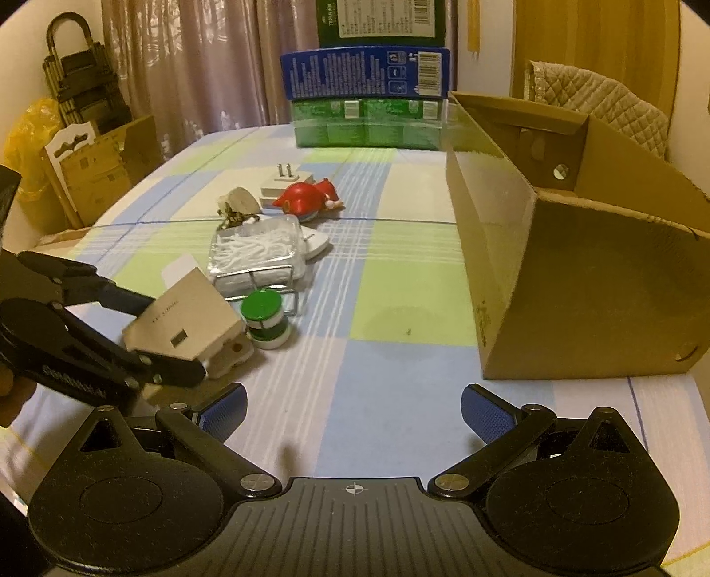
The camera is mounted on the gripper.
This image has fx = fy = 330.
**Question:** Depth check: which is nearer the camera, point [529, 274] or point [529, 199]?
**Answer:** Point [529, 199]

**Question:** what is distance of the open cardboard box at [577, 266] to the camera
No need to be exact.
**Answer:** Approx. 5 in

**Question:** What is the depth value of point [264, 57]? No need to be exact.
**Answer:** Approx. 46 in

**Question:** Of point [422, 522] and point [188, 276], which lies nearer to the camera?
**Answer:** Point [422, 522]

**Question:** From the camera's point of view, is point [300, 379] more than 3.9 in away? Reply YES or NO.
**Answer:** YES

